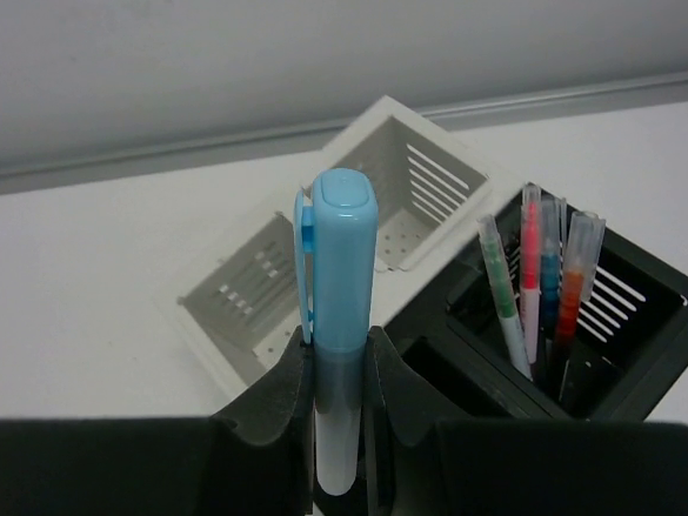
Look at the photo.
[request] camera to the surface at (585,404) longer than camera to the surface at (648,60)?
[reply] No.
[request] What's the depth of the surface at (59,245) in this frame? Give it in cm. Round it.
[reply] Around 46 cm.
[request] What distance separates the surface at (215,192) from the camera? Give it in cm. Round it.
[reply] Around 46 cm.
[request] distance camera the surface at (643,314)
Give it in cm. Round it.
[reply] Around 23 cm.
[request] Guess how far the surface at (339,28) is from the lens. Give it in cm. Round it.
[reply] Around 42 cm.
[request] Compute the depth of the surface at (328,176) in camera coordinates. Give it in cm. Round it.
[reply] Around 10 cm.
